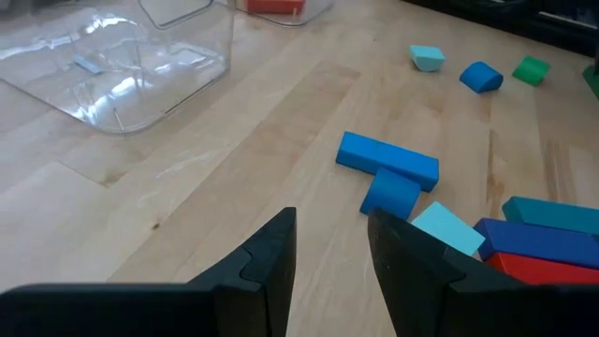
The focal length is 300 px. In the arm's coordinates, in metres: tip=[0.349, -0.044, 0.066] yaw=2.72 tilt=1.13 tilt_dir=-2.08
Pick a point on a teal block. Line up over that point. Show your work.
Teal block: pixel (437, 221)
Spot straight below the gripper: (296, 301)
Error right in the picture ≈ 0.084 m
Error up in the picture ≈ 0.045 m
Picture right, in the arm's axes = (cos(yaw), sin(yaw)) = (cos(2.72), sin(2.72)) = (-0.912, 0.409)
Picture up, in the arm's axes = (-sin(yaw), cos(yaw)) = (-0.409, -0.912)
Move = error right * picture right + error up * picture up = 0.084 * (-0.912, 0.409) + 0.045 * (-0.409, -0.912) = (-0.095, -0.007) m
Goal = tip + move = (0.349, -0.044) + (-0.095, -0.007) = (0.254, -0.051) m
Length of the move = sqrt((-0.095)^2 + (-0.007)^2) = 0.095 m
Lined up to begin with (within 0.02 m)? 0.095 >= 0.02, so no
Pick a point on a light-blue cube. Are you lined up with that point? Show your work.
Light-blue cube: pixel (427, 55)
Spot straight below the gripper: (296, 301)
Error right in the picture ≈ 0.142 m
Error up in the picture ≈ 0.274 m
Picture right, in the arm's axes = (cos(yaw), sin(yaw)) = (cos(2.72), sin(2.72)) = (-0.912, 0.409)
Picture up, in the arm's axes = (-sin(yaw), cos(yaw)) = (-0.409, -0.912)
Move = error right * picture right + error up * picture up = 0.142 * (-0.912, 0.409) + 0.274 * (-0.409, -0.912) = (-0.242, -0.192) m
Goal = tip + move = (0.349, -0.044) + (-0.242, -0.192) = (0.107, -0.236) m
Length of the move = sqrt((-0.242)^2 + (-0.192)^2) = 0.309 m
Lined up (within 0.02 m)? 0.309 >= 0.02, so no
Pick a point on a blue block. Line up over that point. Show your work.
Blue block: pixel (367, 154)
Spot straight below the gripper: (296, 301)
Error right in the picture ≈ 0.048 m
Error up in the picture ≈ 0.103 m
Picture right, in the arm's axes = (cos(yaw), sin(yaw)) = (cos(2.72), sin(2.72)) = (-0.912, 0.409)
Picture up, in the arm's axes = (-sin(yaw), cos(yaw)) = (-0.409, -0.912)
Move = error right * picture right + error up * picture up = 0.048 * (-0.912, 0.409) + 0.103 * (-0.409, -0.912) = (-0.086, -0.074) m
Goal = tip + move = (0.349, -0.044) + (-0.086, -0.074) = (0.263, -0.118) m
Length of the move = sqrt((-0.086)^2 + (-0.074)^2) = 0.113 m
Lined up to begin with (within 0.02 m)? 0.113 >= 0.02, so no
